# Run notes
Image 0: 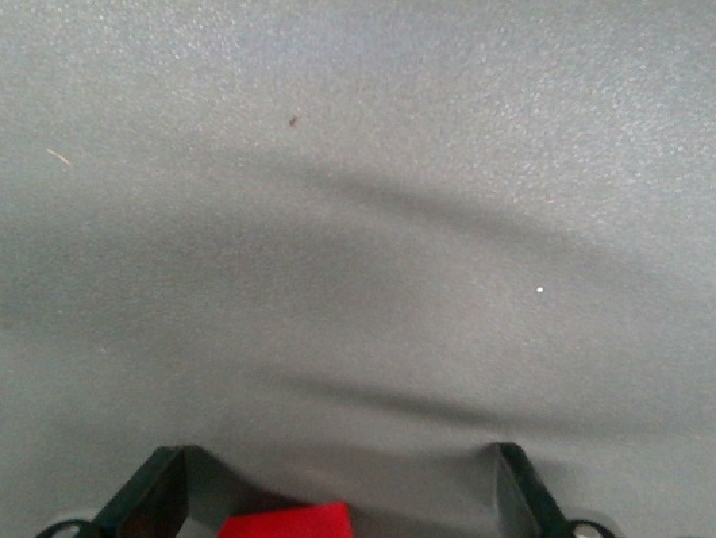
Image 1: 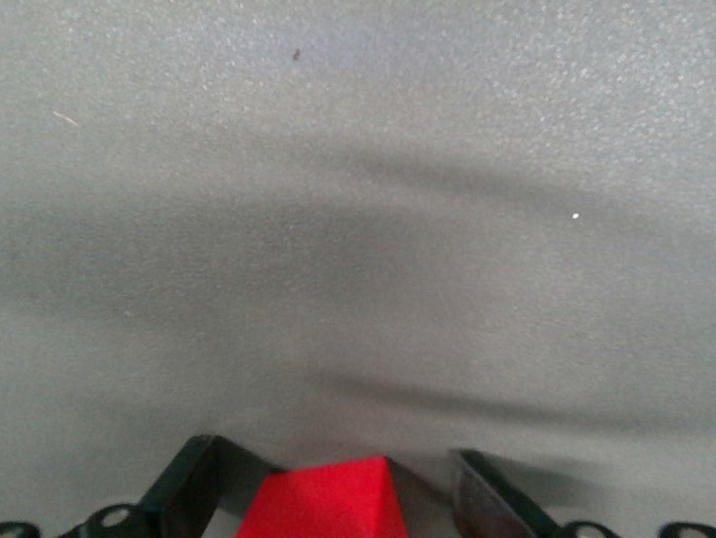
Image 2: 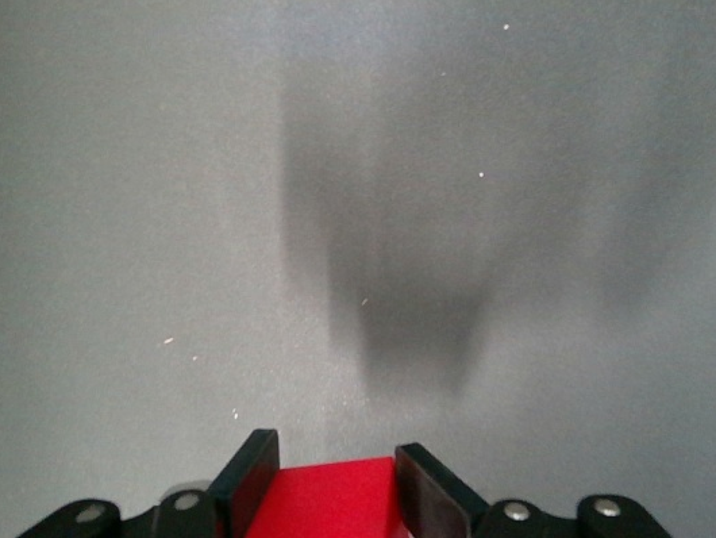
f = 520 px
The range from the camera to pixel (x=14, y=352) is 219 mm.
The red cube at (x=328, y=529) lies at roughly 118 mm from the camera.
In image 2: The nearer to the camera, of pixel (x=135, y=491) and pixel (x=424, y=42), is pixel (x=424, y=42).
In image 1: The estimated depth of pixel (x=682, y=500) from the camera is 136 mm.
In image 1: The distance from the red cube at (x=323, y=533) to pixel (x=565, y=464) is 67 mm.
